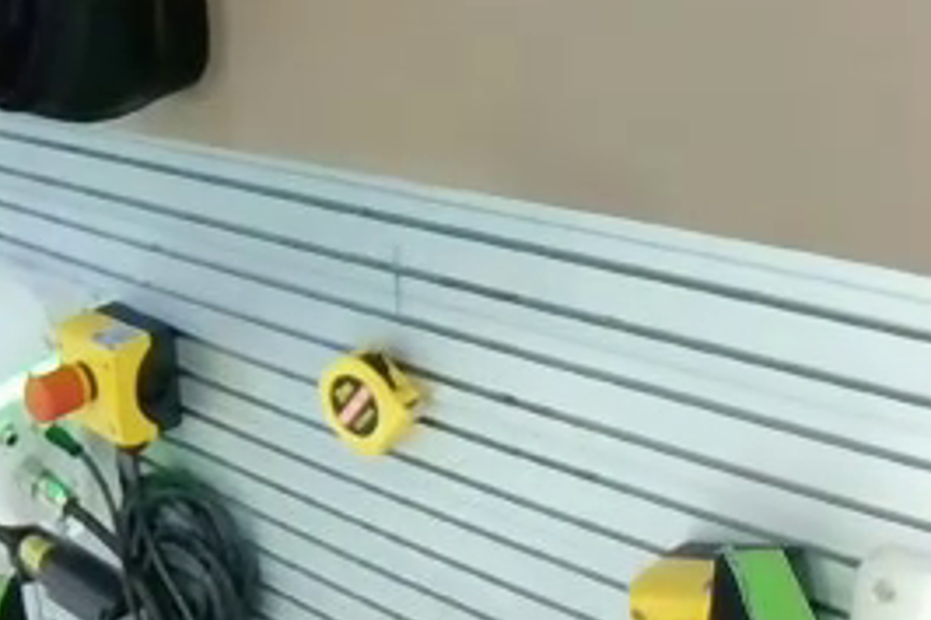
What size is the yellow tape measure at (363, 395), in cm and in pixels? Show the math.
Physical span ≈ 6.0 cm
Edge pixels: (334, 366), (404, 436)
Span in pixels = √((404 - 334)² + (436 - 366)²) = 99 px
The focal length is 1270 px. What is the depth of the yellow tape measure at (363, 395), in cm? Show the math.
Depth = focal length · physical span / span in pixels = 1270 · 6.0 / 99 = 77.0 cm
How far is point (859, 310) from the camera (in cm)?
52.6
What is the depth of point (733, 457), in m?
0.593
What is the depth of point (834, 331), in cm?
53.7
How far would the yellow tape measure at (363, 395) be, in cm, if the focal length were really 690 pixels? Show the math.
Depth = focal length · physical span / span in pixels = 690 · 6.0 / 99 = 41.8 cm
